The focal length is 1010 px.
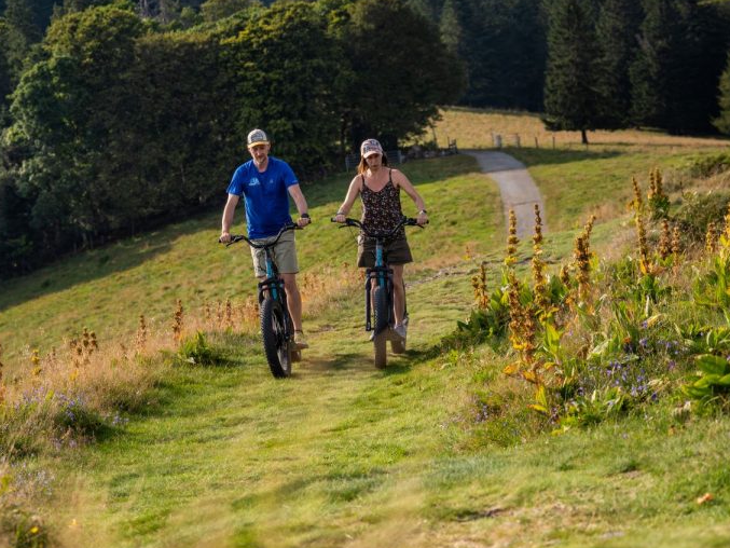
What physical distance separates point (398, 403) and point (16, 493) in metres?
4.41

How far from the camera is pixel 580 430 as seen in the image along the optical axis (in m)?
7.59

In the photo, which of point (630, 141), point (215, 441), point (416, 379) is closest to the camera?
point (215, 441)

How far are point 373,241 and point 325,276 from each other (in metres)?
11.5

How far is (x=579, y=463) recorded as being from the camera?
670 centimetres

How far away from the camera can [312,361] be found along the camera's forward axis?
13381mm

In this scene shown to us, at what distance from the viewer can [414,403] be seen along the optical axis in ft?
33.3

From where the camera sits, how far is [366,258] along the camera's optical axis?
41.2ft

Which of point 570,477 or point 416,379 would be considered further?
point 416,379

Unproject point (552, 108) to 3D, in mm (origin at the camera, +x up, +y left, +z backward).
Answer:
(12750, -14428, -77386)

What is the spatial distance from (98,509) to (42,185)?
58.3m

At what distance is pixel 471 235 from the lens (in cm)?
4135

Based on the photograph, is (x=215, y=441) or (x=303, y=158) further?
(x=303, y=158)

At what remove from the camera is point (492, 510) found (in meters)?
5.92

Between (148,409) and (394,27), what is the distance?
6214 cm

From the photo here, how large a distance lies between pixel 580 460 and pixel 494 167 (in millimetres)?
54516

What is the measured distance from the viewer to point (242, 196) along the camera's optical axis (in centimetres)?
1292

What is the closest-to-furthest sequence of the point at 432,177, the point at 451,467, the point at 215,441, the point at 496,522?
the point at 496,522 → the point at 451,467 → the point at 215,441 → the point at 432,177

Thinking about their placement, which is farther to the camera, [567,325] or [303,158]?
[303,158]

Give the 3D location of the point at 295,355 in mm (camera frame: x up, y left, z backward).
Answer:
(-1035, 882, -12827)

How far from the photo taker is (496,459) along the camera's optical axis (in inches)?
284

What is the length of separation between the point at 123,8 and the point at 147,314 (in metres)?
39.2

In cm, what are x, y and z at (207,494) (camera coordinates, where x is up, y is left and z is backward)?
(-159, 114, -729)
